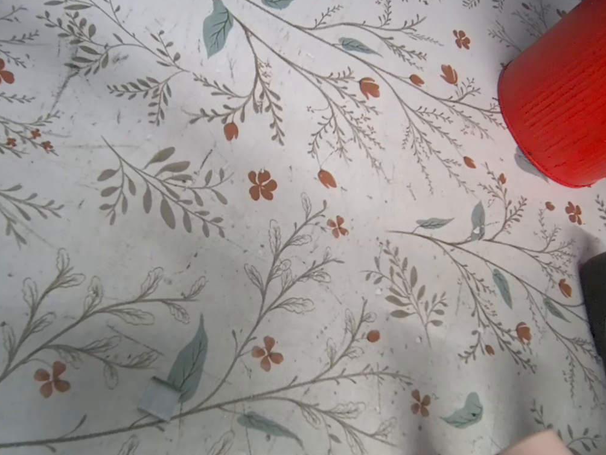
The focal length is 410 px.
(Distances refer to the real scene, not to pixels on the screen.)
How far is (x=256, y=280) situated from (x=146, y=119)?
90mm

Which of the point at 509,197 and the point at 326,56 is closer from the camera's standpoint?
the point at 326,56

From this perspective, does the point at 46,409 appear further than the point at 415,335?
No

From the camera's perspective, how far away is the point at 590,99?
279 millimetres

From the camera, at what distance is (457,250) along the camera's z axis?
253mm

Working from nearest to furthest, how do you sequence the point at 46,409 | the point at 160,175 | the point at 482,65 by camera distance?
the point at 46,409
the point at 160,175
the point at 482,65

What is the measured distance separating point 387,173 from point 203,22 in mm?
131

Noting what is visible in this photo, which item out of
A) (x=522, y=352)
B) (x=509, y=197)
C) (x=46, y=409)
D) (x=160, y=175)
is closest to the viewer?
(x=46, y=409)

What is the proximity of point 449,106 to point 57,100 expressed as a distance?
0.792ft

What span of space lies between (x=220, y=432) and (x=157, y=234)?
0.08 metres

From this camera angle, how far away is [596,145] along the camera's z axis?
291 mm

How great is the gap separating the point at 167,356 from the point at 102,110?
0.11 meters

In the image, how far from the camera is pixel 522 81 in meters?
0.31

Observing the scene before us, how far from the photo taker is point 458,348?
0.23 m

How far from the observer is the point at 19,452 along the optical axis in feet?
0.41

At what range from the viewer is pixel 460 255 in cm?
25.3

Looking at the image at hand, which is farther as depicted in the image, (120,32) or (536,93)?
(536,93)

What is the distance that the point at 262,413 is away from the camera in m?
0.17

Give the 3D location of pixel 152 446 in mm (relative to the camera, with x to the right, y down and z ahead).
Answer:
(-58, 79, 145)

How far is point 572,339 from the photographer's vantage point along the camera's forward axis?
268 millimetres

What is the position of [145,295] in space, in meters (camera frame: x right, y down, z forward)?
(-0.068, 0.027, 0.165)

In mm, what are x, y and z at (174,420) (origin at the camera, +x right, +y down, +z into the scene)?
(-52, 72, 152)

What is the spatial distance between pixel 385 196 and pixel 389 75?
3.33 inches
